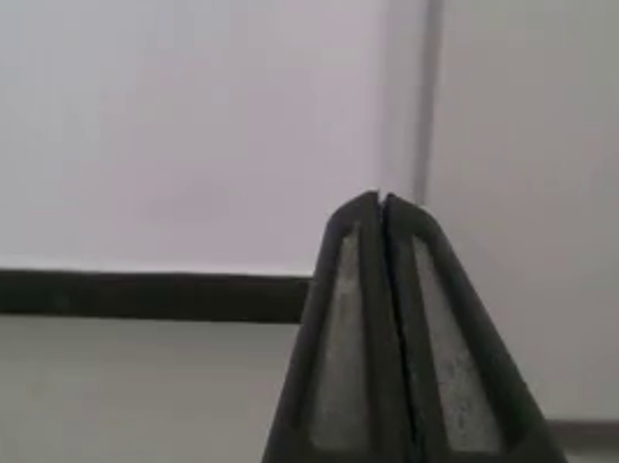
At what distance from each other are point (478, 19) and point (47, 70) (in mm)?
537

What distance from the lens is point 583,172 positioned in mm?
556

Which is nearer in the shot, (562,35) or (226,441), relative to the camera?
(562,35)

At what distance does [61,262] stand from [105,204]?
0.12 m

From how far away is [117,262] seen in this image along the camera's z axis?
0.98m

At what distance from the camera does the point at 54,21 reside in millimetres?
818

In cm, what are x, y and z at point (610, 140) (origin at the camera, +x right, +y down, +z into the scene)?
(21.6, -6.6, 54.1)

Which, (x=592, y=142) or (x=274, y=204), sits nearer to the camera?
(x=592, y=142)

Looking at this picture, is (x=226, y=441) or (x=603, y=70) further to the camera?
(x=226, y=441)

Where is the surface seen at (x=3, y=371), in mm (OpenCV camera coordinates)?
(-389, 178, 952)

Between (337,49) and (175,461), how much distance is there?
0.49m

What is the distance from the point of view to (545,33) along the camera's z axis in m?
0.50

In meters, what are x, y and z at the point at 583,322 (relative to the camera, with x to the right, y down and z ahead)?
(0.232, 0.078, 0.639)

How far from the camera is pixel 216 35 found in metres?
0.82

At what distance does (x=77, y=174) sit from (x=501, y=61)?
578 mm

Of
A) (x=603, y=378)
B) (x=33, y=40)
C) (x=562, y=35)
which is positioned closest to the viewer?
(x=562, y=35)

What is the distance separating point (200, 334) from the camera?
991mm

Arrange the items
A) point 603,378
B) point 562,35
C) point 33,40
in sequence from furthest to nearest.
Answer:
point 33,40
point 603,378
point 562,35

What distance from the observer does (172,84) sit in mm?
848

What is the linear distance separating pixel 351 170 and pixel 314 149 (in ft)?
0.17

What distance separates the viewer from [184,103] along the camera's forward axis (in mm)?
859

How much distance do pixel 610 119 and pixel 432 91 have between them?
0.425 feet

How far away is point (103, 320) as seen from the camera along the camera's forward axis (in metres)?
1.01
